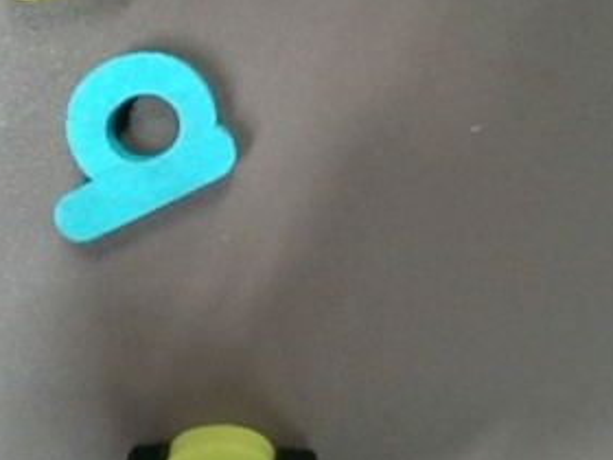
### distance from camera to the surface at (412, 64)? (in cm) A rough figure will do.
14 cm

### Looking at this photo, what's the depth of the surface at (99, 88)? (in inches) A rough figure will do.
5 in

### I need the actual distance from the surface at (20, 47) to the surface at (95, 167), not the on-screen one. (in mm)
25 mm

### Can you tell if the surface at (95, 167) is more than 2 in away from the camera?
yep

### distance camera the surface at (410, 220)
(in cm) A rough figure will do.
15 cm

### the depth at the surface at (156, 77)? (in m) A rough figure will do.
0.13 m

